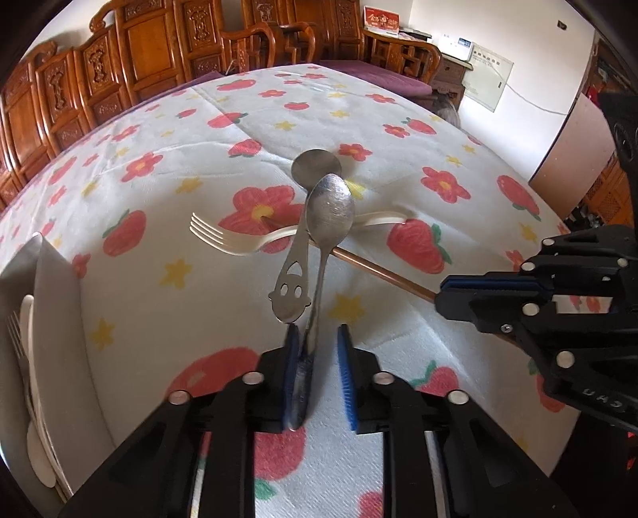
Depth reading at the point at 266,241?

6.2 inches

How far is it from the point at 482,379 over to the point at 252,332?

5.7 inches

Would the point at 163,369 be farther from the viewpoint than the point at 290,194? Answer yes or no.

No

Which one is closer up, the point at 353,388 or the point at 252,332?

The point at 353,388

